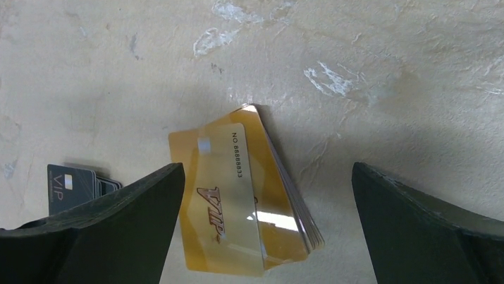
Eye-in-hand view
Query: Q: how far are the fingertips from the black VIP card at 72,181?
(A) 16.8 cm
(B) 29.5 cm
Result: (A) 16.8 cm
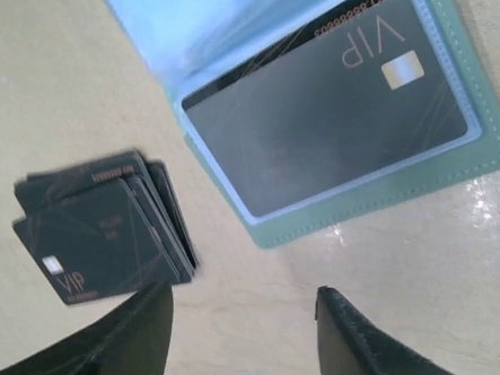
Query: Q: how far are the fingertips from the black VIP card at 336,105?
(A) 15.1 cm
(B) 7.0 cm
Result: (B) 7.0 cm
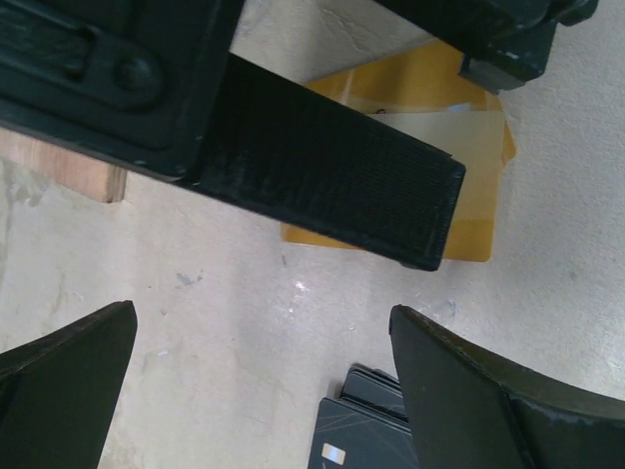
Query: Q: how far are the fingertips from the black VIP card at 363,450?
(A) 6.7 cm
(B) 9.9 cm
(C) 4.5 cm
Result: (B) 9.9 cm
